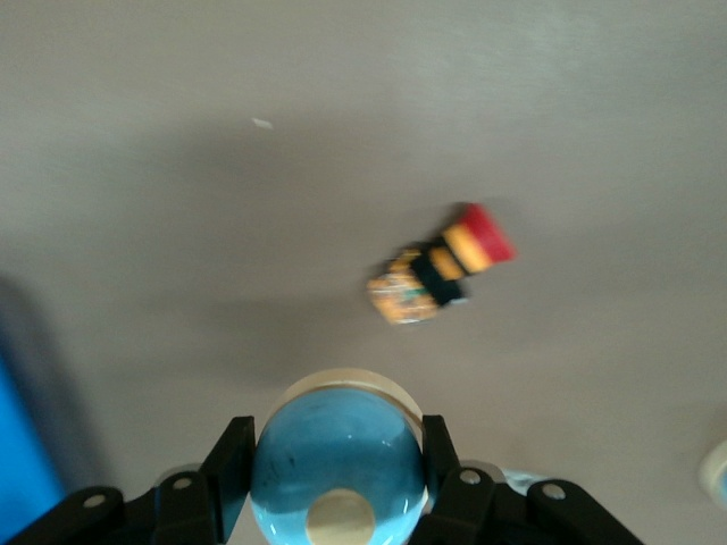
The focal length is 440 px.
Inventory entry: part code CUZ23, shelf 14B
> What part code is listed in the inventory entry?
The part code listed is CUZ23.
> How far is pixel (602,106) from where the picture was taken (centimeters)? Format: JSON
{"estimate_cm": 23.3}
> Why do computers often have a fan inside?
The fan moves air over hot parts to keep them from overheating.
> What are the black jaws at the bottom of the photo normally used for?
Gripping and picking up objects
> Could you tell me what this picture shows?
A black gripper holds a rounded light-blue and cream object above a plain grey surface, where a blurry small item in red, yellow-orange and black lies, with a bright blue shape at the left edge.
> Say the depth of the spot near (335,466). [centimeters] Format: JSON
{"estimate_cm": 12.4}
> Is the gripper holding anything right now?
Yes, it has a shiny, rounded light-blue object with cream parts between its black fingers.
